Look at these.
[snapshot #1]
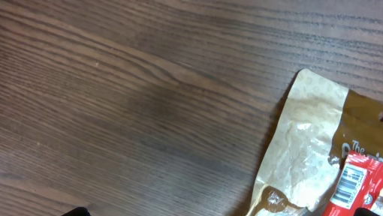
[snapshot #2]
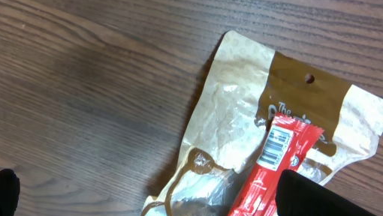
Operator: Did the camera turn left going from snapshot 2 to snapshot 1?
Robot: Yes
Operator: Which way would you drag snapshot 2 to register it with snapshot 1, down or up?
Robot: Down
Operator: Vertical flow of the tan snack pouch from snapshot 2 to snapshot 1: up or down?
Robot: Down
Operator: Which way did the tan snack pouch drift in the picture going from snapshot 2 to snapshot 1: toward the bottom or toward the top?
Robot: Toward the bottom
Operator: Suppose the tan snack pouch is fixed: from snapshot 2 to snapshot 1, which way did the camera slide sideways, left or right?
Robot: Left
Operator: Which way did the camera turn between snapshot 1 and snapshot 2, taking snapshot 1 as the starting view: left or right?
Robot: Right
